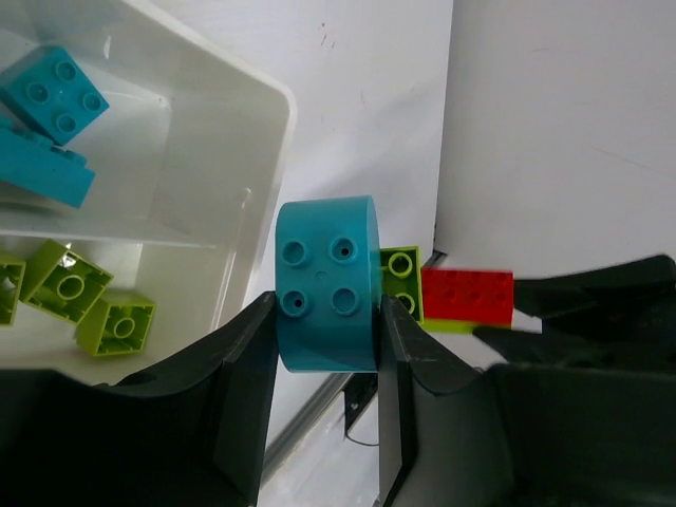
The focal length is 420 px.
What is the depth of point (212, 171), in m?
0.238
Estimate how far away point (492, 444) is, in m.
0.037
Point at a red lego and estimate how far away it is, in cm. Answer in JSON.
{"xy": [470, 296], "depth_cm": 28.5}
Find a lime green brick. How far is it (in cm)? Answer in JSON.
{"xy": [113, 330], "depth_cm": 23.8}
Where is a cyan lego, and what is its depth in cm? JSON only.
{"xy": [45, 89], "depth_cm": 17.9}
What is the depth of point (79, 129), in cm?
19.6
